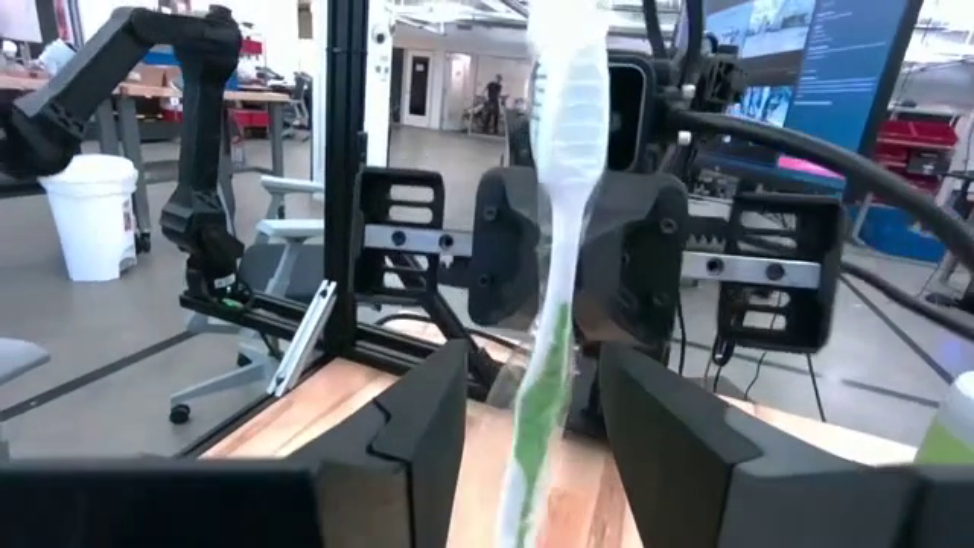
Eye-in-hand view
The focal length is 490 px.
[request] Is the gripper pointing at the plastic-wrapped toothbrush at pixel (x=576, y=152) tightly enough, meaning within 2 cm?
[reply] no
